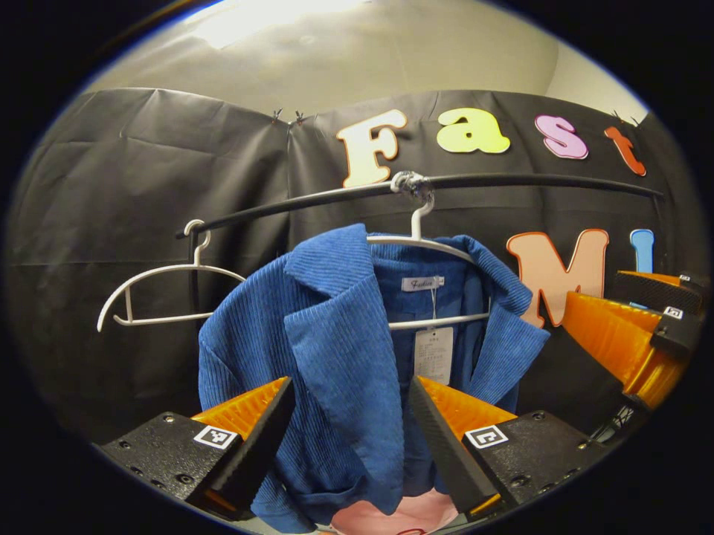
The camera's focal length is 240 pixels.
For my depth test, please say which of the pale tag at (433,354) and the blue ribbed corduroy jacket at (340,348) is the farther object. pale tag
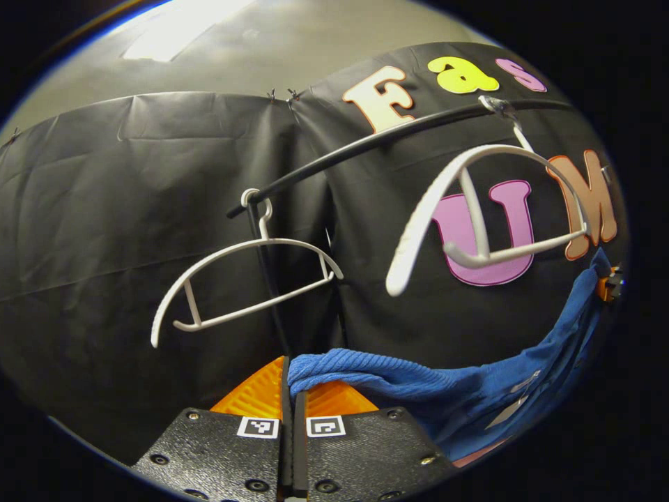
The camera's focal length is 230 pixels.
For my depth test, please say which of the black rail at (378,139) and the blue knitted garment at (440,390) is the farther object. black rail
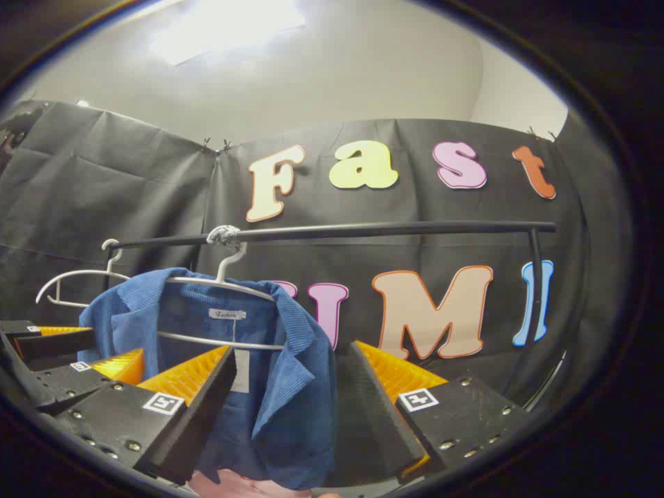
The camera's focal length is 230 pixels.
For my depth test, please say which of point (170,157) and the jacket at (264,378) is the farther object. point (170,157)
